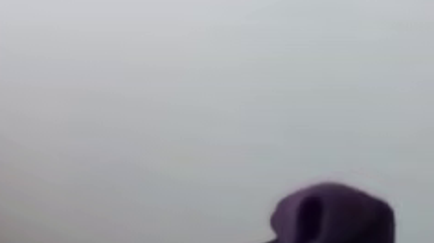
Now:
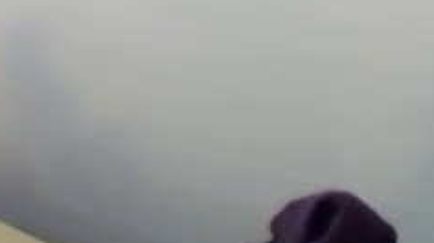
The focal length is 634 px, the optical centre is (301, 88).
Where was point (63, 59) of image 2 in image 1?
[124, 164]
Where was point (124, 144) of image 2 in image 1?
out of view
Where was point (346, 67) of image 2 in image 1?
[403, 179]
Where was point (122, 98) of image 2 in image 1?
[182, 203]
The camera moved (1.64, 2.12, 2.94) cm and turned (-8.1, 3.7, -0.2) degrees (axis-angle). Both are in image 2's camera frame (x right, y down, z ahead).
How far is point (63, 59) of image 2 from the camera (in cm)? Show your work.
In image 1: (124, 164)
Lens distortion: too large to triangulate
Depth ≈ 72.5 cm
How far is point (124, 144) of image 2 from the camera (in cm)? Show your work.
In image 1: out of view, so can't triangulate
Depth ≈ 75.0 cm
